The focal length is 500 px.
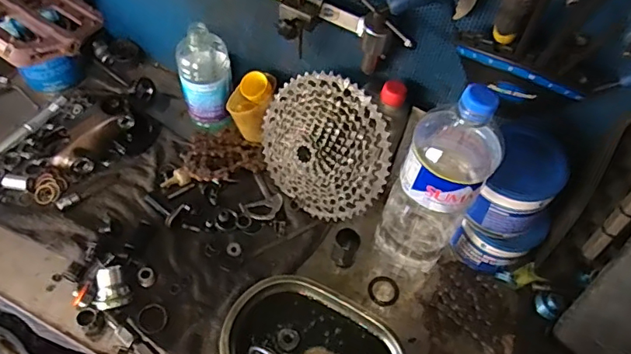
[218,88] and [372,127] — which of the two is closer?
[372,127]

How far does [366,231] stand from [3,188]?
50.4cm

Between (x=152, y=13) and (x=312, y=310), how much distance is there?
52.1 cm

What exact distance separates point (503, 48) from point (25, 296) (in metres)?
0.616

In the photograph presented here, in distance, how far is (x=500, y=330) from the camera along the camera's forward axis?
629mm

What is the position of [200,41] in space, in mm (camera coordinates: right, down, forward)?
(-156, -184, 674)

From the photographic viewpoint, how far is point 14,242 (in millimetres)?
647

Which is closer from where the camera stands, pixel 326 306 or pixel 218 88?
pixel 326 306

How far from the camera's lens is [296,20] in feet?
1.887

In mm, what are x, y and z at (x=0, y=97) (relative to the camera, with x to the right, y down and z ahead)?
(-498, -126, 784)

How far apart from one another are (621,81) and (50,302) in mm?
671

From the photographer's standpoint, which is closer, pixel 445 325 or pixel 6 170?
pixel 445 325

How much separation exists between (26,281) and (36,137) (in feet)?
0.748

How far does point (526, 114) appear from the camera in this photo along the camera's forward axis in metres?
0.582

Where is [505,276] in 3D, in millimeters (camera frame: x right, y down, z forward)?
(253, 133, 661)

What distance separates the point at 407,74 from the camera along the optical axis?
0.630 m

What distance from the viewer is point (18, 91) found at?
797mm

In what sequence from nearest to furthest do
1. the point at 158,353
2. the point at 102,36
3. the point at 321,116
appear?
the point at 158,353
the point at 321,116
the point at 102,36

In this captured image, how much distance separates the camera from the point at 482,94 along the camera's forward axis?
0.430 m

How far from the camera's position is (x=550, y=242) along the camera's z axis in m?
0.611

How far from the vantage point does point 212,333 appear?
593mm

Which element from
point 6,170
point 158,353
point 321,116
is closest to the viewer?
point 158,353

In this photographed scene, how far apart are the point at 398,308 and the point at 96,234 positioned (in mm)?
403
